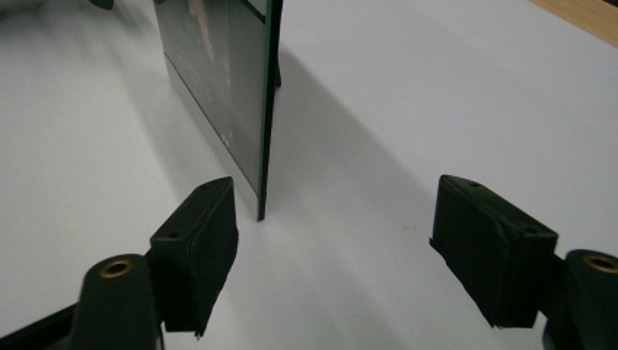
**Tell me how far into the scene the spot at pixel <478, 288> sits, measured from the camera.**
7.8 cm

**Camera-to-spot at pixel <395, 270> range?**
18.3 cm

**Using depth, how far is the spot at pixel <386, 280> from the spot at pixel <478, 288>?**
10.8 cm

**Roughly how far is the spot at pixel <560, 183> from the spot at pixel <395, 270> in the actual scene?**
12.9 cm

